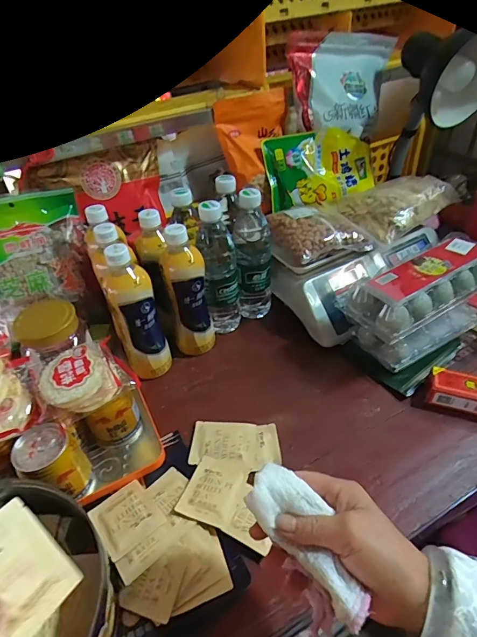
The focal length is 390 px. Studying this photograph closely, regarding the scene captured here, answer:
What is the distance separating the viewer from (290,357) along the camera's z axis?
58.5cm

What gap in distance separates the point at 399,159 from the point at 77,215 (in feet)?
1.946

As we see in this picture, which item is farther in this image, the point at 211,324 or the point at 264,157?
the point at 264,157

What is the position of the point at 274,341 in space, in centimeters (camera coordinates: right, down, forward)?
(5.6, 3.7, 61.1)

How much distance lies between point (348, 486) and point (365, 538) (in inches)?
1.69

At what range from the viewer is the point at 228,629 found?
0.353m

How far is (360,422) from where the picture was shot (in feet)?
1.627

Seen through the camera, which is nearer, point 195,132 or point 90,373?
point 90,373

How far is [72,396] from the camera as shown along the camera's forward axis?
0.412 metres

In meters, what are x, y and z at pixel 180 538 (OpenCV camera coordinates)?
(-0.059, 0.220, 0.392)

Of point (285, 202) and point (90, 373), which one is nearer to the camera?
point (90, 373)

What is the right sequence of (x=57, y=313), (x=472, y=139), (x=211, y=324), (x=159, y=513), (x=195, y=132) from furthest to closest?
(x=472, y=139), (x=195, y=132), (x=211, y=324), (x=57, y=313), (x=159, y=513)

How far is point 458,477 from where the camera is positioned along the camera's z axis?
439mm

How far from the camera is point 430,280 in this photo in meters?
0.490

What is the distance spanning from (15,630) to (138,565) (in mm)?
130

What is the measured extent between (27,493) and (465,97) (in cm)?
82.3

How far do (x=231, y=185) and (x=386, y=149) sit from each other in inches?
17.30

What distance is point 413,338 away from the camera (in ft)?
1.699

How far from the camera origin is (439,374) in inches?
19.13

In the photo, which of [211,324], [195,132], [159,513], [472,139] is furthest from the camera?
[472,139]

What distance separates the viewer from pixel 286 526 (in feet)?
0.935

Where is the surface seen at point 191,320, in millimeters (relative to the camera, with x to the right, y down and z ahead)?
(-67, 3, 561)

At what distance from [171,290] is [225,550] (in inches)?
12.29
